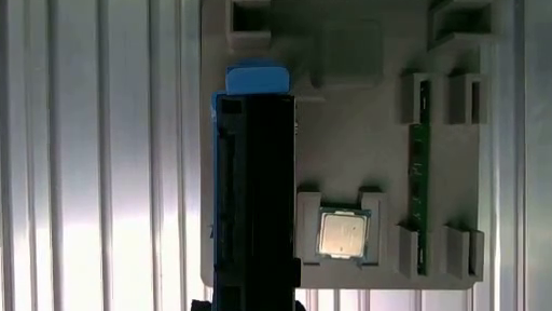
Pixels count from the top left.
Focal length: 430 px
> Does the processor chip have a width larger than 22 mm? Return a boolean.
True
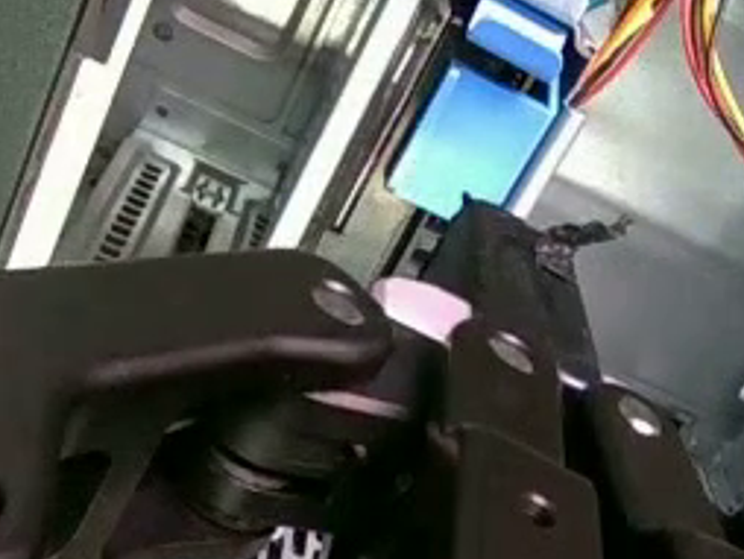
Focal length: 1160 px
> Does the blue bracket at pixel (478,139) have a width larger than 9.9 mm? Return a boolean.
True
